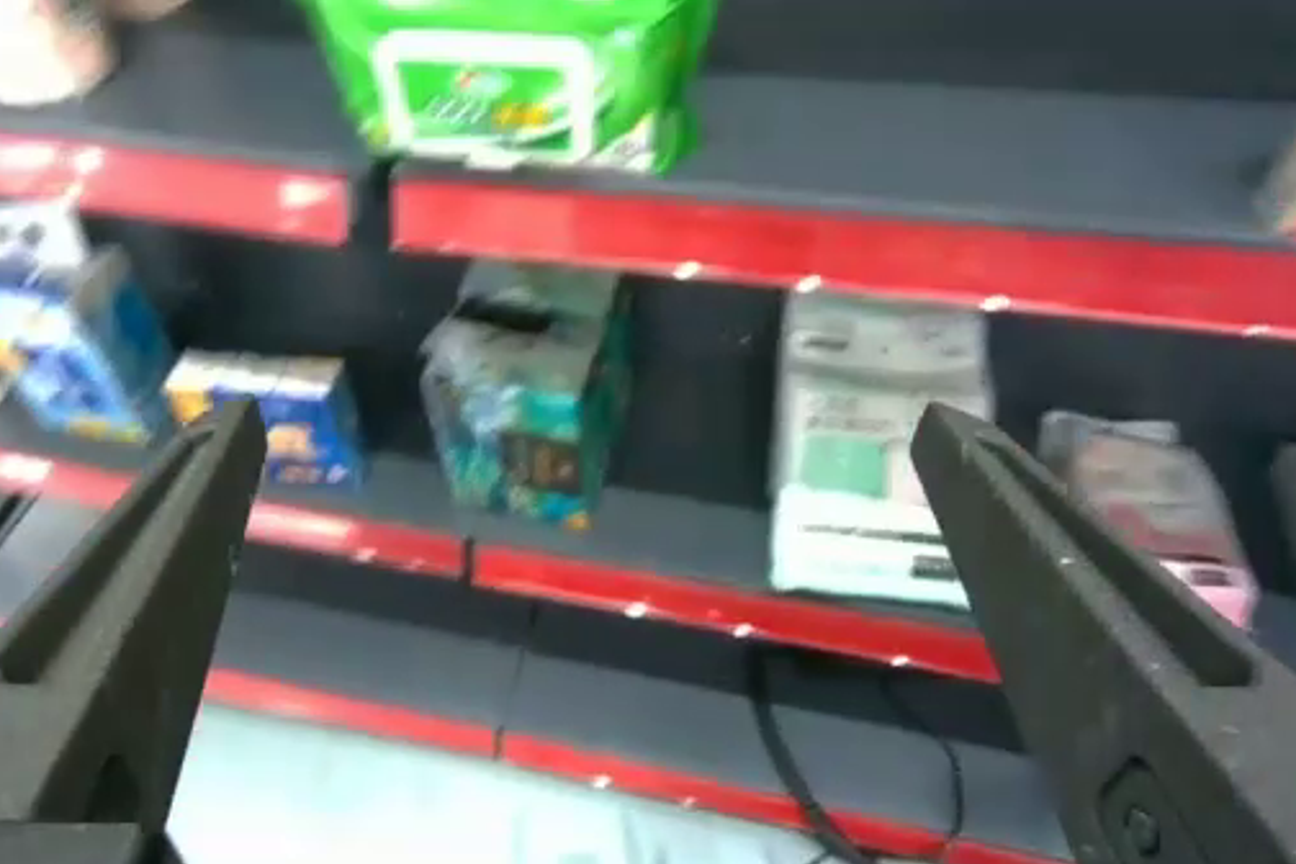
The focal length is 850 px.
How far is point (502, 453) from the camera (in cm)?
71.6
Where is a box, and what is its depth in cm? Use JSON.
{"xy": [65, 322], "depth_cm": 73.8}
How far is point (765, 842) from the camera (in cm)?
108.5
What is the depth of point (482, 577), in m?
0.780
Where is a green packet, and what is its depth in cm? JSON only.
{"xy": [495, 78], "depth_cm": 42.4}
